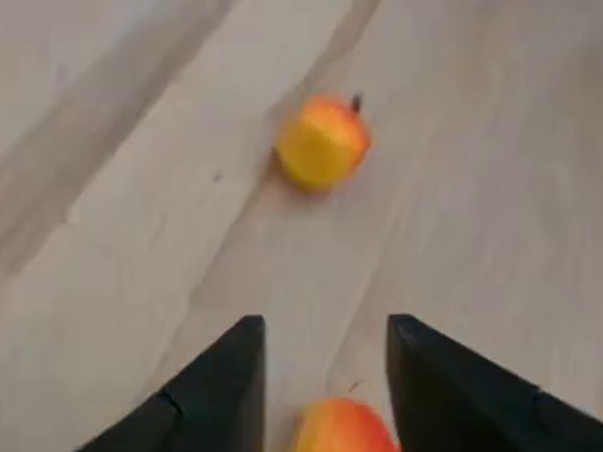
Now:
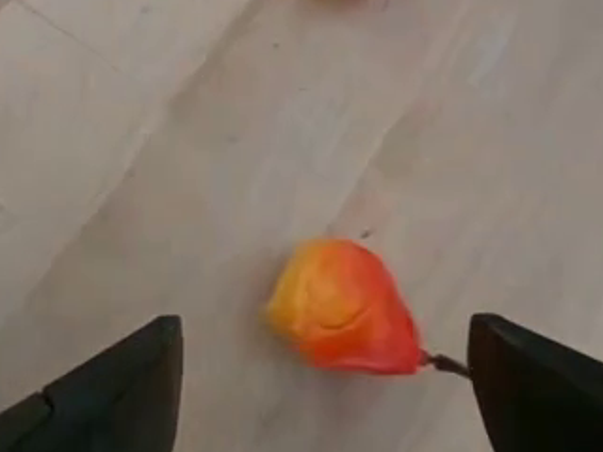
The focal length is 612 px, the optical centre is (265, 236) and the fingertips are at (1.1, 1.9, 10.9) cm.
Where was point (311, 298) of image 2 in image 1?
[326, 450]
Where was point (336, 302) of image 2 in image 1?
[345, 450]
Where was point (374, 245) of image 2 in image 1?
[365, 396]
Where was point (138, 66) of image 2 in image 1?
[162, 267]
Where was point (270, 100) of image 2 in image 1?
[267, 284]
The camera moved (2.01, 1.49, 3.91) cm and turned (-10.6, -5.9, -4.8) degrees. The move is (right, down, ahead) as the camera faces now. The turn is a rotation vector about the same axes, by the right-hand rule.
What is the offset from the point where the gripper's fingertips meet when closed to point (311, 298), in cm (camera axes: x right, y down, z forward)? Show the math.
Match in image 1: (326, 450)
Lens distortion: small
Without the rotation = (326, 450) rotated by (10.6, 5.9, 4.8) degrees = (373, 338)
Shift in x = 373 - 311 = 62 px
Pixels from centre = 373 - 265 = 108 px
Depth = (focal length * move right - pixels from centre * move ahead) / shift = (612 * 2.01 - 108 * 3.91) / 62 = (1230.12 - 422.28) / 62 = 807.84 / 62 = 13.0 cm
Right of the camera = (x - centre x) * depth / focal length = (311 - 265) * 13.0 / 612 = 1.0 cm
Down from the camera = (y - centre y) * depth / focal length = (298 - 236) * 13.0 / 612 = 1.3 cm
From the fingertips = (right, down, depth) - fingertips = (1.0, 1.3, 13.0) - (1.1, 1.9, 10.9) = (-0.1, -0.6, 2.1) cm
Between the fingers? no
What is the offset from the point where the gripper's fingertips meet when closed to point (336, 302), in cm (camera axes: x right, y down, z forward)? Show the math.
Match in image 1: (345, 450)
Lens distortion: small
Without the rotation = (345, 450) rotated by (10.6, 5.9, 4.8) degrees = (392, 340)
Shift in x = 392 - 336 = 56 px
Pixels from centre = 392 - 265 = 127 px
Depth = (focal length * move right - pixels from centre * move ahead) / shift = (612 * 2.01 - 127 * 3.91) / 56 = (1230.12 - 496.57) / 56 = 733.55 / 56 = 13.1 cm
Right of the camera = (x - centre x) * depth / focal length = (336 - 265) * 13.1 / 612 = 1.5 cm
Down from the camera = (y - centre y) * depth / focal length = (302 - 236) * 13.1 / 612 = 1.4 cm
From the fingertips = (right, down, depth) - fingertips = (1.5, 1.4, 13.1) - (1.1, 1.9, 10.9) = (0.4, -0.5, 2.2) cm
Between the fingers? no
